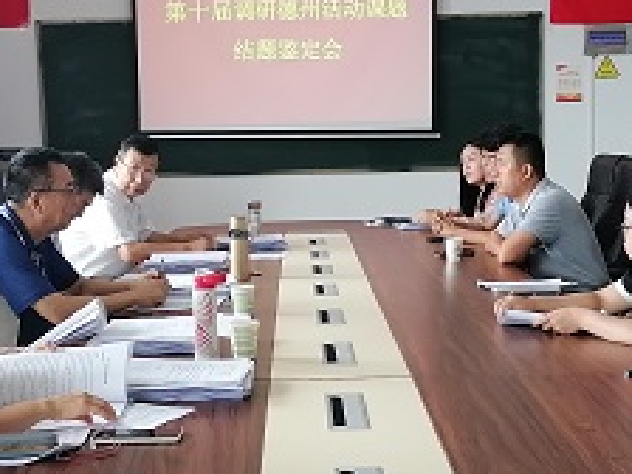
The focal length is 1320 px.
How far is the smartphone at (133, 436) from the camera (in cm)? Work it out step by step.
Edges: (91, 440), (185, 435)
Actual size across the view: about 17.8 cm
Apparent size = sqrt((185 - 91)^2 + (440 - 435)^2) = 94 px
Depth = focal length * actual size / apparent size = 1320 * 17.8 / 94 = 250.0 cm
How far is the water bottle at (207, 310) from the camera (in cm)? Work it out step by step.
Edges: (207, 271), (203, 359)
Actual size across the view: about 21.0 cm
Apparent size = sqrt((207 - 203)^2 + (359 - 271)^2) = 88 px
Depth = focal length * actual size / apparent size = 1320 * 21.0 / 88 = 315.0 cm
